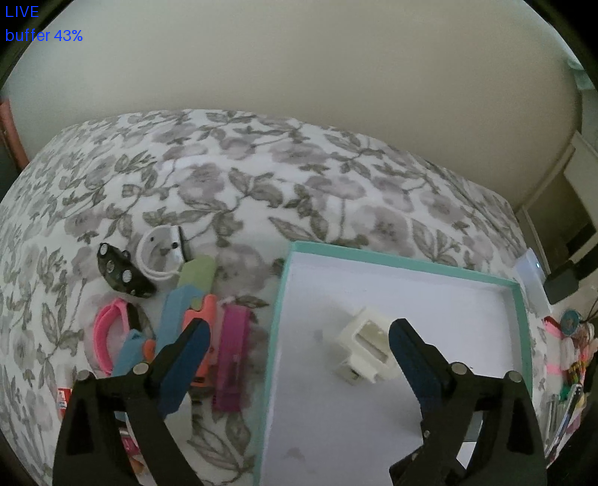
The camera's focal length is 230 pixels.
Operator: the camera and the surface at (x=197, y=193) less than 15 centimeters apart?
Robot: No
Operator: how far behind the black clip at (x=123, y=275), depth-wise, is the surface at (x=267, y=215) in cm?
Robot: 7.9 centimeters
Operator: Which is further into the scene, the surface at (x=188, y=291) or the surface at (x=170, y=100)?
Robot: The surface at (x=170, y=100)
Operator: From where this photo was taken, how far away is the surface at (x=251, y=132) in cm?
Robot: 29.9 centimeters
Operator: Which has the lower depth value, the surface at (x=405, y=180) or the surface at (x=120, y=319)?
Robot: The surface at (x=120, y=319)
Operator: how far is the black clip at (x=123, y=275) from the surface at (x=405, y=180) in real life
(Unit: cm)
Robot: 34.1 centimeters
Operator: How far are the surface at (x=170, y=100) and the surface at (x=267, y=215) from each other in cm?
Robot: 38.8 centimeters
